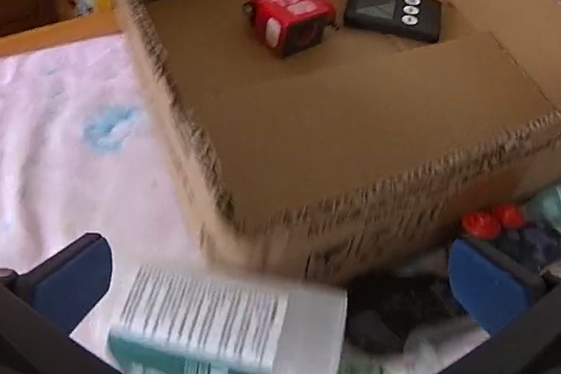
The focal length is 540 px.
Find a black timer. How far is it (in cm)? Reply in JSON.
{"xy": [394, 12], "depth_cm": 37.4}
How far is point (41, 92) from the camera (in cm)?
31.5
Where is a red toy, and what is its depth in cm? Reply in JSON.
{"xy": [288, 16], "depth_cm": 32.5}
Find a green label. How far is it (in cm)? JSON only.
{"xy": [215, 326], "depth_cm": 16.2}
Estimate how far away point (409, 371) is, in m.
0.21
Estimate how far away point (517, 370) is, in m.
0.06
